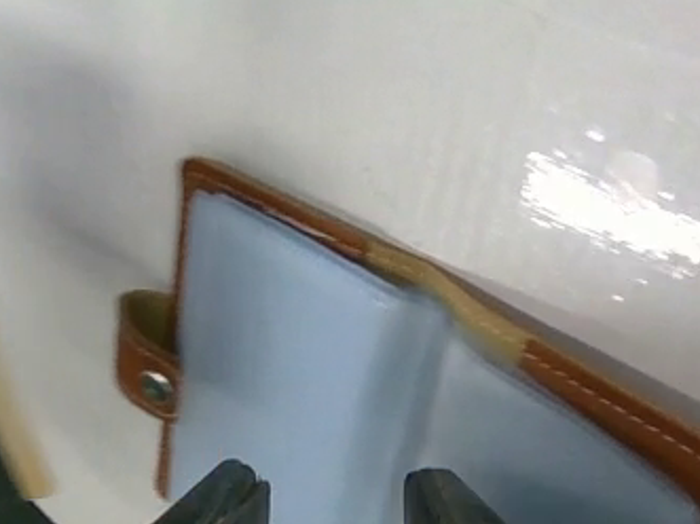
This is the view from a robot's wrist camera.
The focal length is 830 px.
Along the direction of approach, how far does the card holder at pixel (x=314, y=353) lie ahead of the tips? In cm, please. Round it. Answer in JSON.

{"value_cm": 4}

